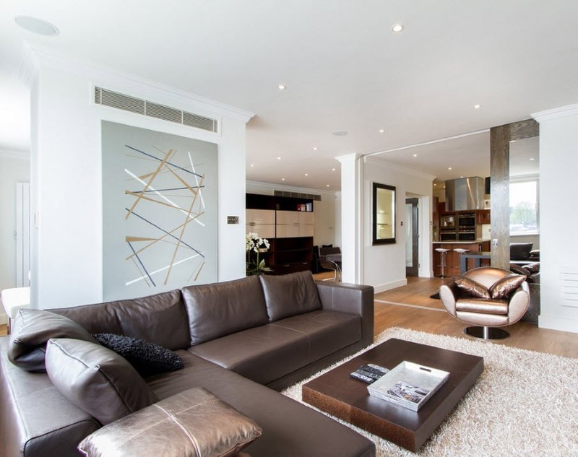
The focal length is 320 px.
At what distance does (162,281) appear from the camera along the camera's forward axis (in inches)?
123

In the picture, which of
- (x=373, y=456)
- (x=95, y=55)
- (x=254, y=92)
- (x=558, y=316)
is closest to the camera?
(x=373, y=456)

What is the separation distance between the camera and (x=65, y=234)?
2.59 meters

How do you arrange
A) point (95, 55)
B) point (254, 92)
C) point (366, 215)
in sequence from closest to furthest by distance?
point (95, 55), point (254, 92), point (366, 215)

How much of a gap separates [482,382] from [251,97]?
3315mm

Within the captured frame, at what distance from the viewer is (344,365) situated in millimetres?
2232

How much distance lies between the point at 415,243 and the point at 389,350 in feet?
20.8

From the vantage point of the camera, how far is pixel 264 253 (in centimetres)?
883

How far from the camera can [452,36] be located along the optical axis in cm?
234

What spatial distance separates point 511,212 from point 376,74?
2813 mm

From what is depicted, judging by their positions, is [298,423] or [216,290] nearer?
[298,423]

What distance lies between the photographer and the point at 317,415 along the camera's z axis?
1412 millimetres

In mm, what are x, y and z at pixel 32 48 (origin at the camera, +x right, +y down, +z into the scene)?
(-1923, -1356, 2422)

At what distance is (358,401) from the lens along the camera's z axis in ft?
5.84

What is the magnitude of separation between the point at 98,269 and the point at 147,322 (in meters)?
0.84

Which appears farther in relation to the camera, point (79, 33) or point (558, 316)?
point (558, 316)

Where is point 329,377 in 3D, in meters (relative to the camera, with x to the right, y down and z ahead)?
(0.26, 0.96, 2.08)

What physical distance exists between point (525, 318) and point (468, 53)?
349 cm

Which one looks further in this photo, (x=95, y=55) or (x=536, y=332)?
(x=536, y=332)

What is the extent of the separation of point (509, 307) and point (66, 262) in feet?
13.8

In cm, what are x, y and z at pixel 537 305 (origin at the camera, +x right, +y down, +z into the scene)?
(320, 99, 415)

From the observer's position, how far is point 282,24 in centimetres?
220

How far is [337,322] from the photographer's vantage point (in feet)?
9.52
